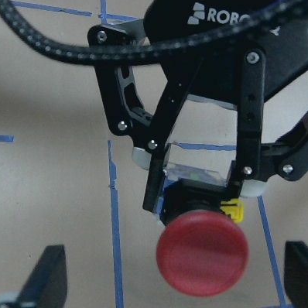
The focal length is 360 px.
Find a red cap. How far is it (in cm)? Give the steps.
Pixel: (201, 250)
Edge pixels: (155, 253), (248, 253)
Size in pixels = 248 - 155 = 93 px
Physical size ≈ 3.9 cm
Depth = focal length · physical size / size in pixels = 360 · 3.9 / 93 = 15.1 cm
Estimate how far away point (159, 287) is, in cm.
47.2
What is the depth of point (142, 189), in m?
0.523
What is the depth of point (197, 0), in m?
0.158
